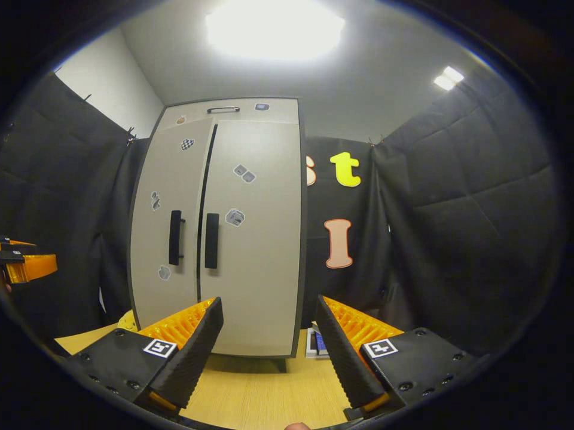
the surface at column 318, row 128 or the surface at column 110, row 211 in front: the surface at column 110, row 211
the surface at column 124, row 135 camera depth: 782 millimeters
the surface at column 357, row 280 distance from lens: 1032 millimeters
